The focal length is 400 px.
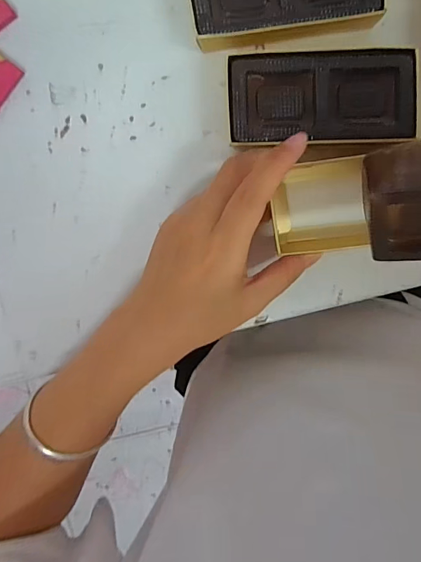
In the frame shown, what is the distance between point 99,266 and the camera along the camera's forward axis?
0.300 metres

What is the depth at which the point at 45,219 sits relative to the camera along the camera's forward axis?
0.970 feet

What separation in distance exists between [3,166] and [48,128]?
4.1cm

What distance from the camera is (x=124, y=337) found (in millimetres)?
251

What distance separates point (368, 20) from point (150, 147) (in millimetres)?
161

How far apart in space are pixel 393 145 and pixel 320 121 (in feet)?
0.233

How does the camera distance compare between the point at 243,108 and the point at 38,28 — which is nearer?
the point at 243,108

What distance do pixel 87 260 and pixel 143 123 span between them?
104mm

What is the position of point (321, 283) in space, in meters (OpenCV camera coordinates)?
(0.078, 0.001, 0.279)

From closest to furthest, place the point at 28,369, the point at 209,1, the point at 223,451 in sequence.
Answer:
the point at 209,1 < the point at 223,451 < the point at 28,369

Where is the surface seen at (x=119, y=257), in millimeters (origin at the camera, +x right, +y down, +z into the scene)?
(-62, -19, 296)

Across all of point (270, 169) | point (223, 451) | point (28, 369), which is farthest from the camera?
point (28, 369)

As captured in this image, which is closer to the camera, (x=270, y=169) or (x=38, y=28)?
(x=270, y=169)

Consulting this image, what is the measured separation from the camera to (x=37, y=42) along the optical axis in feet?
0.865

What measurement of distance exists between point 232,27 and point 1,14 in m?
0.157

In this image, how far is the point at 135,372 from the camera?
9.92 inches

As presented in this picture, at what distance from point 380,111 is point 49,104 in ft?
0.718

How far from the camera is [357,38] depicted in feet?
0.775

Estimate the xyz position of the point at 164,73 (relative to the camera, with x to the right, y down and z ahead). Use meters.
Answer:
(-0.031, -0.140, 0.257)

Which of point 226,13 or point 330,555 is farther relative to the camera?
point 226,13

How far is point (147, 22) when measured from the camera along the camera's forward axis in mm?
250

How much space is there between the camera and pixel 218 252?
212 millimetres

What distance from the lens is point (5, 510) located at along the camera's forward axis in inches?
11.39
